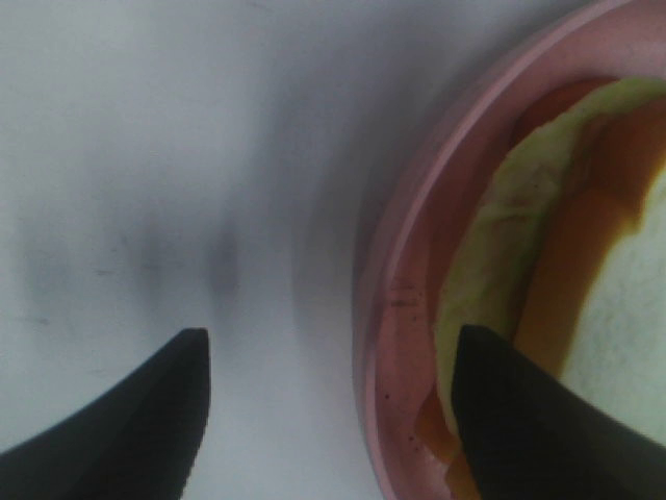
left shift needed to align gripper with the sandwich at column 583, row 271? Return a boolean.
false
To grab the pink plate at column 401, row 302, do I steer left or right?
right
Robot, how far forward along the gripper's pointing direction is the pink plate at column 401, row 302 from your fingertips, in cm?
about 4.4 cm
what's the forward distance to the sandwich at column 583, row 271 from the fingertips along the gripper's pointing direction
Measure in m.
about 0.013 m
